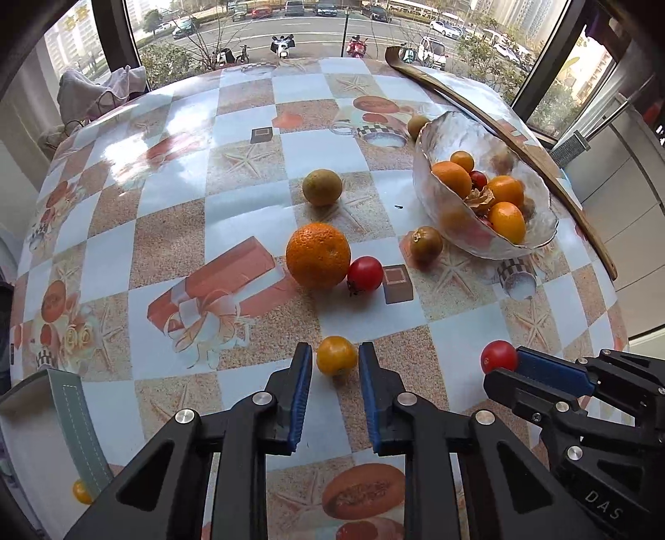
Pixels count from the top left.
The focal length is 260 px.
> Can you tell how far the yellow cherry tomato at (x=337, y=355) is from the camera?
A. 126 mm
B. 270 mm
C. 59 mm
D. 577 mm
A
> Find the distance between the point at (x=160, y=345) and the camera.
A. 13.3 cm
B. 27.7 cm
A
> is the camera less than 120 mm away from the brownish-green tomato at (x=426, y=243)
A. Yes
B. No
B
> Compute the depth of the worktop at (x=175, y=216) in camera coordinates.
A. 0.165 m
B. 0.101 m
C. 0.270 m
A
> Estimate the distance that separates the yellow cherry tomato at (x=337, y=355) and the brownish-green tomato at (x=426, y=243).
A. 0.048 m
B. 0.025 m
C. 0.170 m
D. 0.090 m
D
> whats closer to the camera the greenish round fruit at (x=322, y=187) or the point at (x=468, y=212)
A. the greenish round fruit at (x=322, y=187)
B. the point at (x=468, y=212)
B
